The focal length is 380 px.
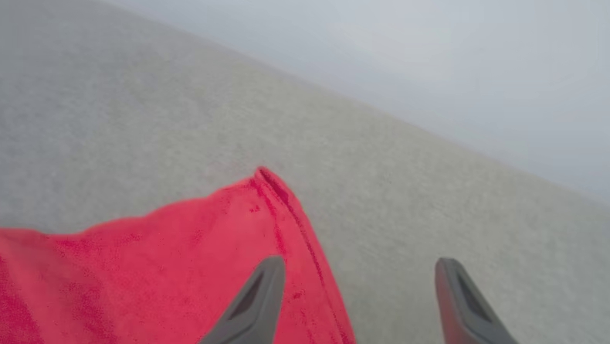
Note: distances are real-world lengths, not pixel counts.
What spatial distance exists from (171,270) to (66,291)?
0.06 meters

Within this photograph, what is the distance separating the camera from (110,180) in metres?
0.29

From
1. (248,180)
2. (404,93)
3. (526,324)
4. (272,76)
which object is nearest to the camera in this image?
(526,324)

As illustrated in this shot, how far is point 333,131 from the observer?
0.33 m

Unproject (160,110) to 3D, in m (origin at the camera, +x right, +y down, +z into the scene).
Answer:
(-0.117, -0.049, 0.338)

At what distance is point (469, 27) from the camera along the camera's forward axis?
1.286 ft

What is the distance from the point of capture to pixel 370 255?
25.2 cm

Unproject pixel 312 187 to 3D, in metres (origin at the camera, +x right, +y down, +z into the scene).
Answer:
(0.006, 0.012, 0.287)

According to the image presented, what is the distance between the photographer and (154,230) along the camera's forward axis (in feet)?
0.86

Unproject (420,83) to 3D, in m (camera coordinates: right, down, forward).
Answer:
(0.143, -0.109, 0.469)

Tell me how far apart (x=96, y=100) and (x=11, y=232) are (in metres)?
0.13

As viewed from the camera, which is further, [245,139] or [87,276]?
[245,139]

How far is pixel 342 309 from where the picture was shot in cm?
22.7

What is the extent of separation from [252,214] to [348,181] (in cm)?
7.6

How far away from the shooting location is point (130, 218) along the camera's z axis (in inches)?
10.61

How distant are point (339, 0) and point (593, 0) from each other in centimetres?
25.4

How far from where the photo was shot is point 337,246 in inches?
10.08

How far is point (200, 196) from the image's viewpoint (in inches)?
11.08

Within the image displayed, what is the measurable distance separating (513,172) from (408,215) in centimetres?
11.7

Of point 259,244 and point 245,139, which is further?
point 245,139

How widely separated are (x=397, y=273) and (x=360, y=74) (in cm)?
32.7

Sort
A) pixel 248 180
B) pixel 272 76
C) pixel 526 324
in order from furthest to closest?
pixel 272 76 → pixel 248 180 → pixel 526 324

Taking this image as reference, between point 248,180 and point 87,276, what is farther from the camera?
point 248,180
